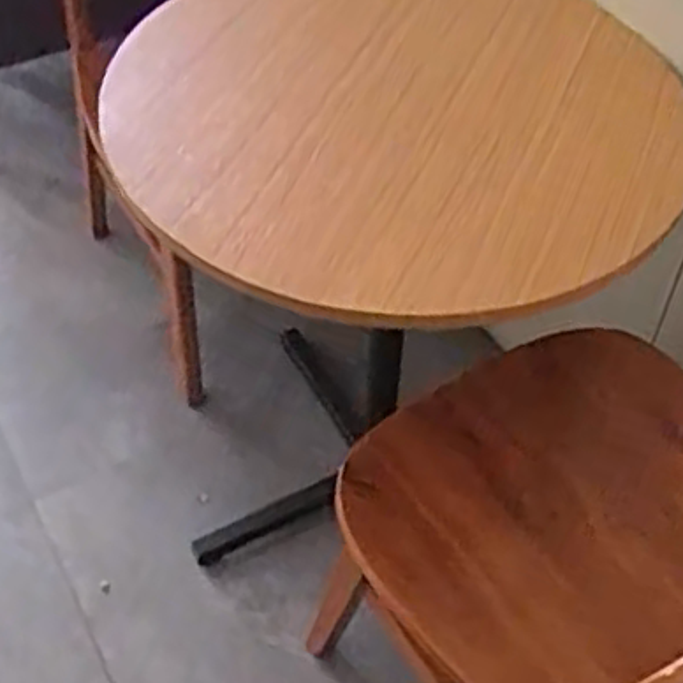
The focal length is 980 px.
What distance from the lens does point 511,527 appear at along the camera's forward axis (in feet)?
3.342

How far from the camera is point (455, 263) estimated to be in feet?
3.216

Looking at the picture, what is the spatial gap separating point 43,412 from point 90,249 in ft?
1.174

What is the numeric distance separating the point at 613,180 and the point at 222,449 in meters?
0.842

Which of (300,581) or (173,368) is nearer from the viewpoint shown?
(300,581)

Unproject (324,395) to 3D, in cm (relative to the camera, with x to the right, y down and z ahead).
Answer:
(-2.7, 9.1, 168.1)

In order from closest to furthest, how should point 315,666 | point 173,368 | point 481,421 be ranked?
point 481,421 → point 315,666 → point 173,368

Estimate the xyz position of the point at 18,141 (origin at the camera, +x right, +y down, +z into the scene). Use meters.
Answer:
(-0.652, -0.407, 2.038)

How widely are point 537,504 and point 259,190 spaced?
447 mm

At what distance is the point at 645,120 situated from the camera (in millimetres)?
956

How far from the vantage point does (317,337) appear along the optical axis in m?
1.698

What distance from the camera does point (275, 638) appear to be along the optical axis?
4.389 ft

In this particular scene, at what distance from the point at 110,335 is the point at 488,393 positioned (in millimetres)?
853

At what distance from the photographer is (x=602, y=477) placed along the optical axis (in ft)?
3.419

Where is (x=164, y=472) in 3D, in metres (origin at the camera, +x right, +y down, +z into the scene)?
(-0.269, 0.200, 1.546)

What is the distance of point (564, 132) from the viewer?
976mm

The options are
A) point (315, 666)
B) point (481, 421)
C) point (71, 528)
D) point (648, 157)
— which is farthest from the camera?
point (71, 528)

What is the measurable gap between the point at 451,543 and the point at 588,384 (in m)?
0.249

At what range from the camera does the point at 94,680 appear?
1.335 metres

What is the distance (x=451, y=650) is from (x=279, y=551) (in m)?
0.485

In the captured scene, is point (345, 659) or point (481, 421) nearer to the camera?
point (481, 421)

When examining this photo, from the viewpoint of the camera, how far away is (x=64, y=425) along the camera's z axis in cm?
163.8

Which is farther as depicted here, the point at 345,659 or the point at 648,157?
the point at 345,659
